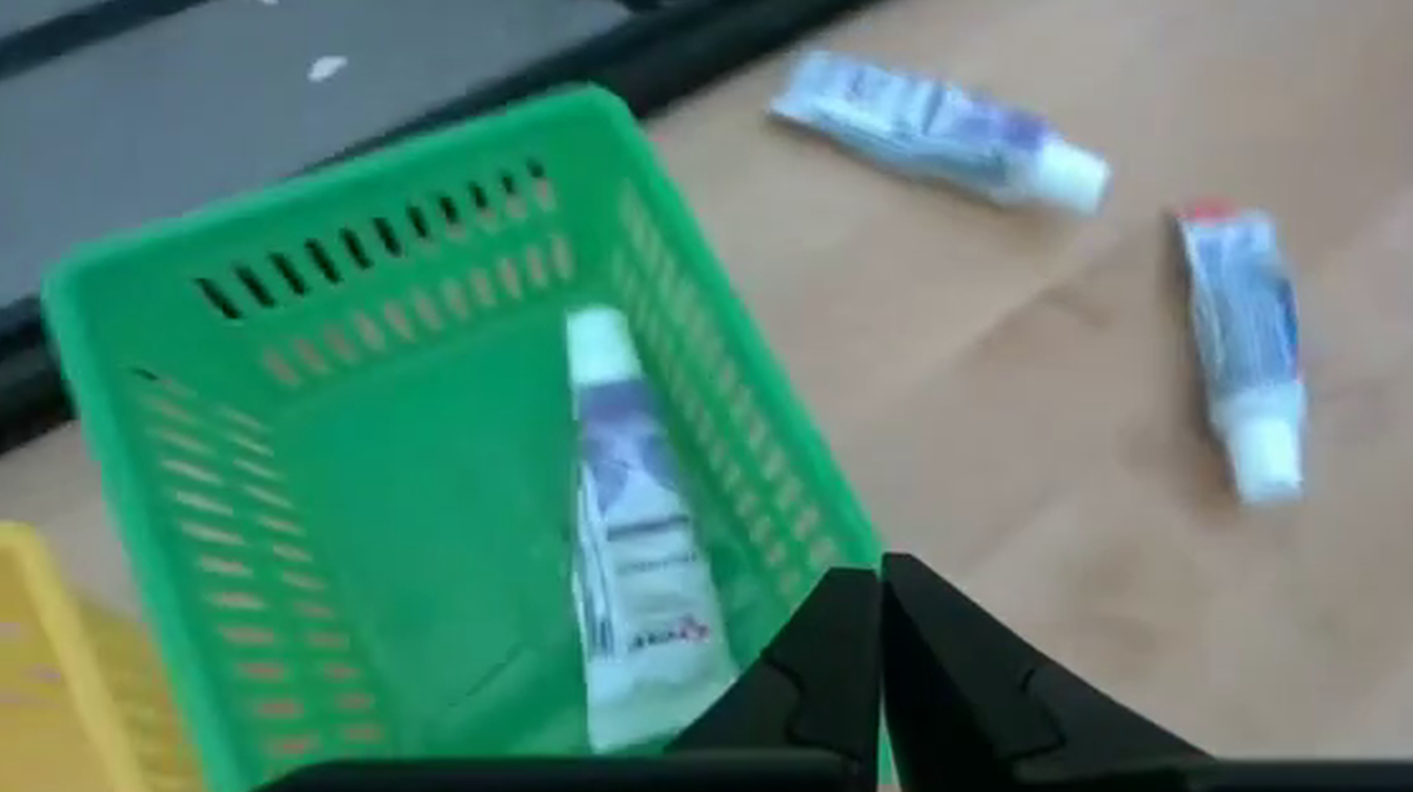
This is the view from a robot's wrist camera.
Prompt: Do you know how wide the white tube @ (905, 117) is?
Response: about 2.7 centimetres

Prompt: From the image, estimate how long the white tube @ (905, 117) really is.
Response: about 9.9 centimetres

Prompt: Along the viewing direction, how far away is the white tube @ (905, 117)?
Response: about 24.3 centimetres

